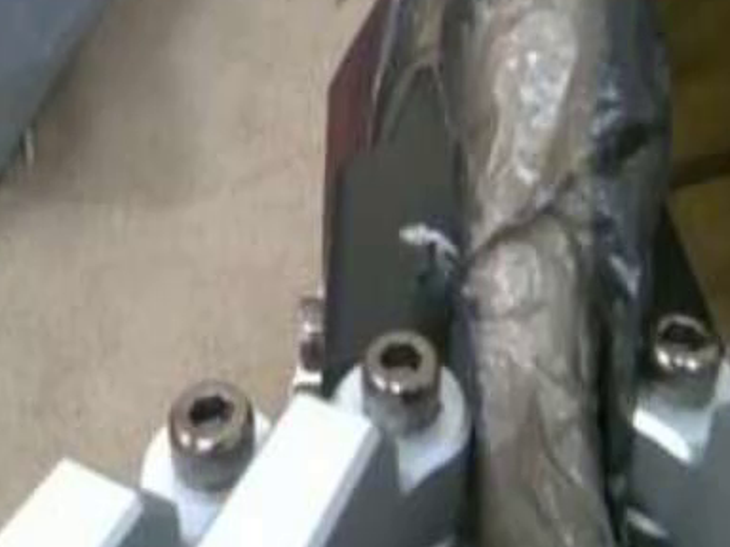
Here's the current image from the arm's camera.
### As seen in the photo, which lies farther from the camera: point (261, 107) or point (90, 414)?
The farther one is point (261, 107).

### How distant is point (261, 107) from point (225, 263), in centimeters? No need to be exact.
The distance is about 10 centimetres.

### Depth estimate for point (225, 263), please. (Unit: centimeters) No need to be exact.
Roughly 57 centimetres.

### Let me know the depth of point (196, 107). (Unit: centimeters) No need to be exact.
About 64 centimetres.

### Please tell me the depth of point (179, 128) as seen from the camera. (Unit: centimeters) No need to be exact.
About 63 centimetres.

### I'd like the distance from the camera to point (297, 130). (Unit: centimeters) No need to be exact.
Roughly 62 centimetres.

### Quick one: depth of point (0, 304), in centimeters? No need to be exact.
About 56 centimetres.

